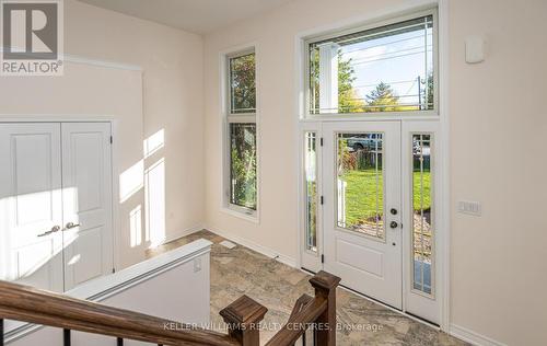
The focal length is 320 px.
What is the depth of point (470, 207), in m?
2.757
